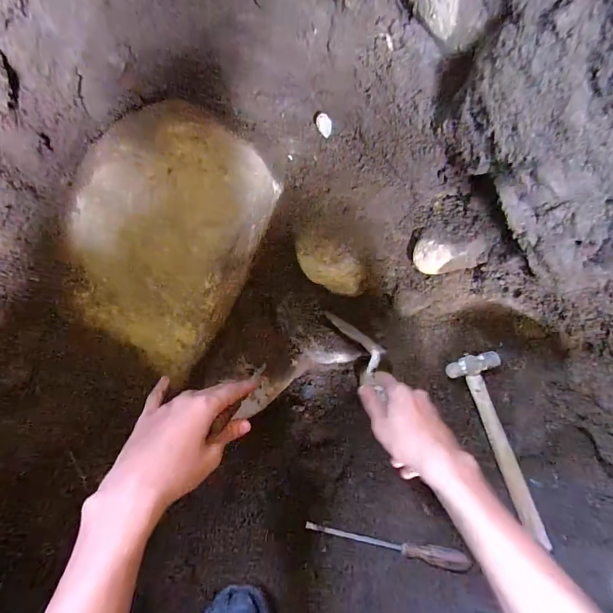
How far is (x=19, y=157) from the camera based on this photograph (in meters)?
0.418

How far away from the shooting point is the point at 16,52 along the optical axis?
38.1 cm

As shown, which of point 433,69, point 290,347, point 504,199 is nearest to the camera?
point 504,199

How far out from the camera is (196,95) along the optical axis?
1.624 ft

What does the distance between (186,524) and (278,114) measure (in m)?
0.588

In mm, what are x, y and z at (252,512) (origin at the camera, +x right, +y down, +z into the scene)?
(-80, 304, 553)

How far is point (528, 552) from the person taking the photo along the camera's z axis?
0.298 m

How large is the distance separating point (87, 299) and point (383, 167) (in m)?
0.422

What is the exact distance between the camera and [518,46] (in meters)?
0.317

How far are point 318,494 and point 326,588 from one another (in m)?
0.115

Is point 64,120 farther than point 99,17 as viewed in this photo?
Yes

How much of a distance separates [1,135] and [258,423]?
0.491 m

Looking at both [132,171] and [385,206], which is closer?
[132,171]

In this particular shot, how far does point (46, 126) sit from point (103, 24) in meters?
0.130

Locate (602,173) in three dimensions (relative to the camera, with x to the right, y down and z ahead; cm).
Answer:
(25.5, -11.5, 32.4)

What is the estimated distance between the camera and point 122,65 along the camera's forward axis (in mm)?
443

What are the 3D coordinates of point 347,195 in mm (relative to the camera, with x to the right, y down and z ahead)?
(55, -149, 503)

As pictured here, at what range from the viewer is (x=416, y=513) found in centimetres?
53.8

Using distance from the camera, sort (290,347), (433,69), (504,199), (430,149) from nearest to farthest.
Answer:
(504,199) → (433,69) → (430,149) → (290,347)

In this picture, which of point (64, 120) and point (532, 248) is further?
point (64, 120)

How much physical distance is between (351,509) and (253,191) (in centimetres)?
46.9

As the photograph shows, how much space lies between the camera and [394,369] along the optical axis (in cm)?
57.2

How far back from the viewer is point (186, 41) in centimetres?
45.1
